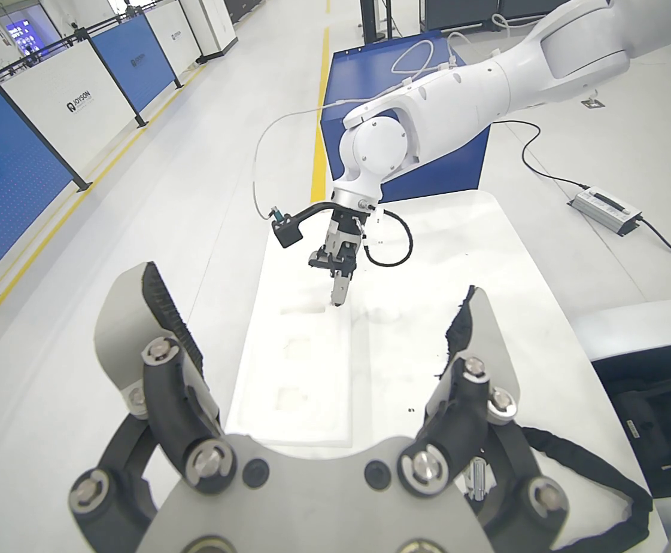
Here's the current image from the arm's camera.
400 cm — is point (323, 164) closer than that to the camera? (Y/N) Y
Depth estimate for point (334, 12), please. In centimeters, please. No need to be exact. 488 cm
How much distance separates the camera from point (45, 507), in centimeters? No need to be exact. 93 cm
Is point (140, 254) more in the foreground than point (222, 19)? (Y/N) Y
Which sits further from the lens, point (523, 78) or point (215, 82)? Point (215, 82)
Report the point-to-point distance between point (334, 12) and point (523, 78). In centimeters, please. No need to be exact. 638 cm
